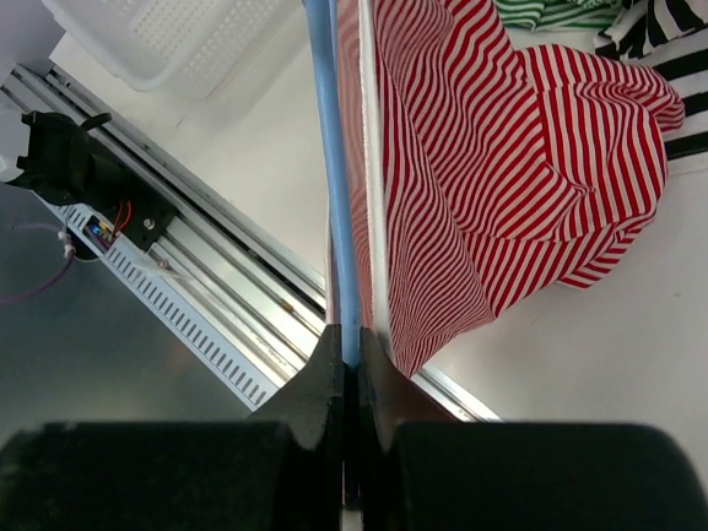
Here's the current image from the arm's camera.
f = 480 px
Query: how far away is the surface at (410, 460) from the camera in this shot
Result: Around 3.3 cm.
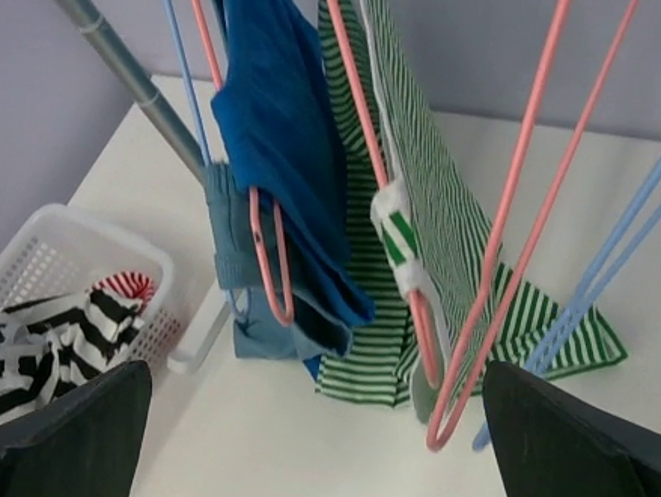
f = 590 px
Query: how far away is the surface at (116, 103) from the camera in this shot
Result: Around 98.9 cm.
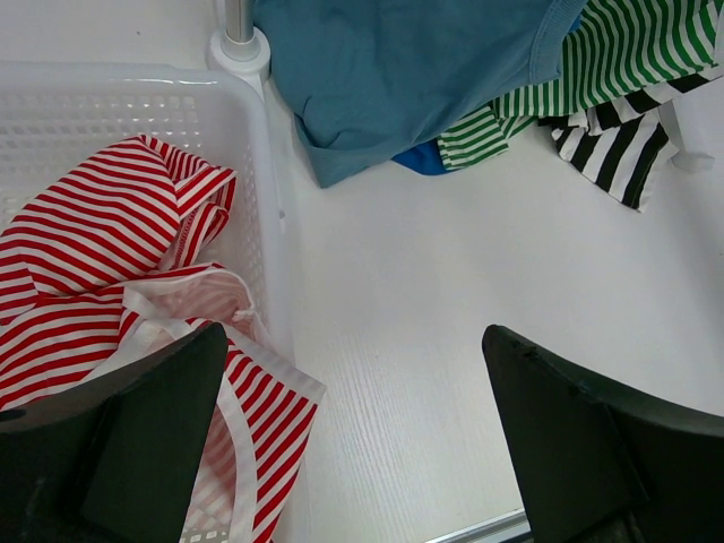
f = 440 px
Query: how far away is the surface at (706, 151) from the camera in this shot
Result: Around 51.3 cm.
